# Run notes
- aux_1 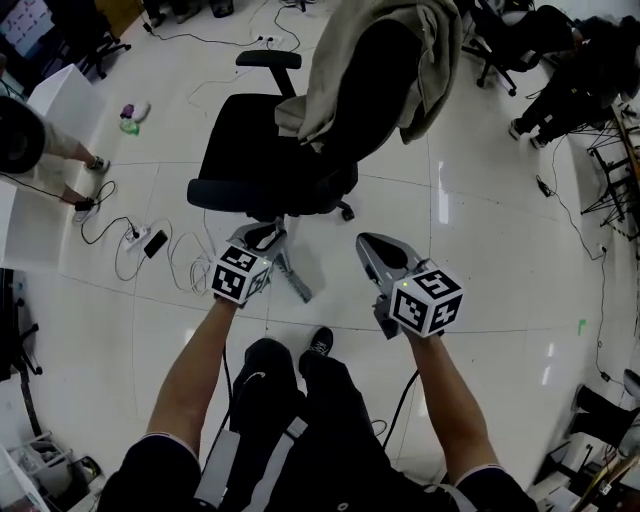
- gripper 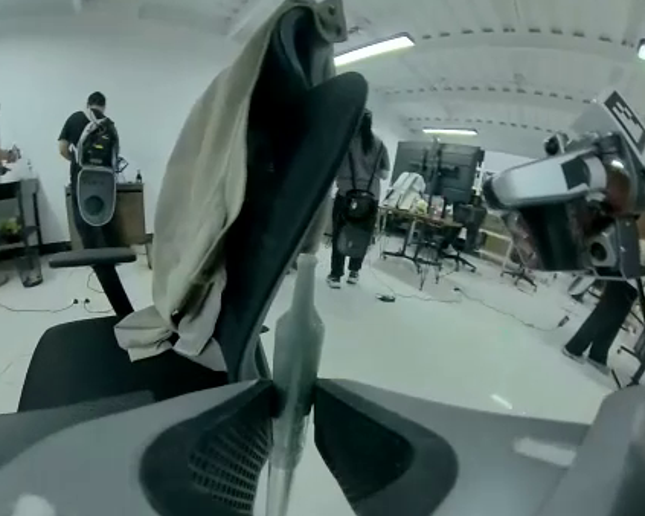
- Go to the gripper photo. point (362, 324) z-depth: 155 cm.
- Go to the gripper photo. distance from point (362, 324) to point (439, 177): 228 cm.
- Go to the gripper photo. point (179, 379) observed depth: 39 cm.
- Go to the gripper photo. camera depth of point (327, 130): 24 cm.
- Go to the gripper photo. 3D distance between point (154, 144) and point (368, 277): 279 cm.
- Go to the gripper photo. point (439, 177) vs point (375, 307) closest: Point (375, 307).
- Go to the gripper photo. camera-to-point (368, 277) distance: 248 cm.
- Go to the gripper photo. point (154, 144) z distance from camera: 201 cm.
